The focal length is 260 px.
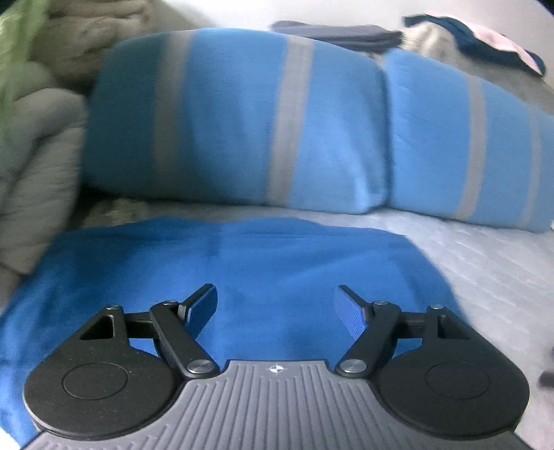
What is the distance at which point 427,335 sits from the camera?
0.233ft

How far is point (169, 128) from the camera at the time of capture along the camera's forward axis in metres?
0.354

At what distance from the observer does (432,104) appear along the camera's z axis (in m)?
0.373

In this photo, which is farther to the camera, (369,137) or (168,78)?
(369,137)

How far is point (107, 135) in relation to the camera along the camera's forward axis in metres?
0.333

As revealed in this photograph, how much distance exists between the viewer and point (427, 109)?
0.378m

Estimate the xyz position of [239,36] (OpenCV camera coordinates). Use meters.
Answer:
(-0.067, -0.328, 0.333)

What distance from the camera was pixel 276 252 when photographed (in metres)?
0.250

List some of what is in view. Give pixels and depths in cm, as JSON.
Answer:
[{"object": "pale quilted bed", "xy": [485, 270], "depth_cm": 33.1}, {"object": "bright blue garment", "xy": [242, 262], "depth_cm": 23.6}]

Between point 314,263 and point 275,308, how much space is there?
0.067 m

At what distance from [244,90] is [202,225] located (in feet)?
0.743

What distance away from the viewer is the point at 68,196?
312 mm

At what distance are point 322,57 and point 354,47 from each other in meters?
0.149

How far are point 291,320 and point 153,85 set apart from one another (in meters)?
0.394

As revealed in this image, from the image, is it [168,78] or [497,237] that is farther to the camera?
[497,237]

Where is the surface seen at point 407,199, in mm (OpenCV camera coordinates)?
(242, -67, 447)

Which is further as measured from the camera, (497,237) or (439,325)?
(497,237)

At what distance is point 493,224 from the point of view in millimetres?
439
